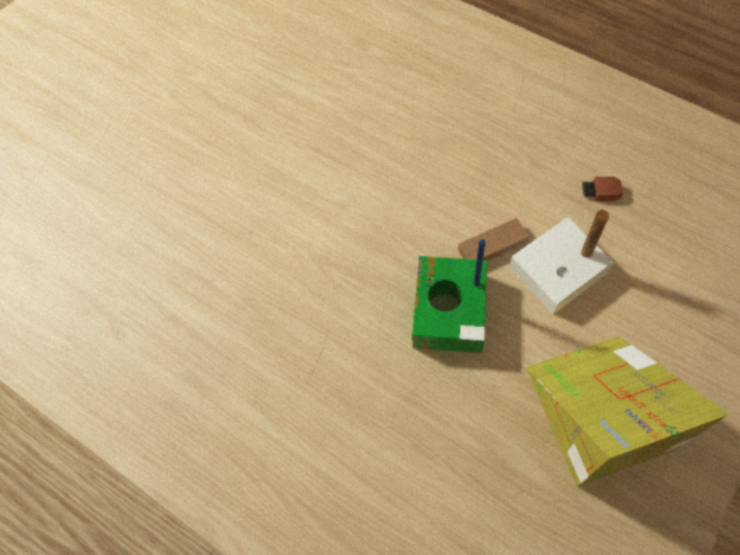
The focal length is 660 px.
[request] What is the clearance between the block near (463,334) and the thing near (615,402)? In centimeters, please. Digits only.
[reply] 3.5
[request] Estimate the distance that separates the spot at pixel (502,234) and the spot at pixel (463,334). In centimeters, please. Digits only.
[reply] 10.2
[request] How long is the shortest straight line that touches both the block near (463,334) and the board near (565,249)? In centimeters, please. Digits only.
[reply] 2.2
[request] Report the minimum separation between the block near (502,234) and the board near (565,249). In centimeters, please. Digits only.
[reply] 0.9
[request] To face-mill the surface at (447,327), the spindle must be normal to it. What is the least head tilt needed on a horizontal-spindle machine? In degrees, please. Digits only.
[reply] 90
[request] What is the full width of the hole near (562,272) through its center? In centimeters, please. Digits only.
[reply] 1.0
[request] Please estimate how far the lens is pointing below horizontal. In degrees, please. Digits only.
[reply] 63
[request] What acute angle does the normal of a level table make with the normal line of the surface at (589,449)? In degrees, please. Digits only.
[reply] 90
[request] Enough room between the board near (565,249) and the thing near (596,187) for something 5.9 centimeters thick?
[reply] No.
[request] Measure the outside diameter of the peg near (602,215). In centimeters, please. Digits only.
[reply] 0.9
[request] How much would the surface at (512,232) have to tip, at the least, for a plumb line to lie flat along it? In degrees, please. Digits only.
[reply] 89
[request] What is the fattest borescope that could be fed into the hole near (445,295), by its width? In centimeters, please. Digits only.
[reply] 2.7
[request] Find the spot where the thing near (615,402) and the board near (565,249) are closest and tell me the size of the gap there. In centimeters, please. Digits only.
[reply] 3.3
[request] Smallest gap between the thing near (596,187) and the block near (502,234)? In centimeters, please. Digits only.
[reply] 6.5
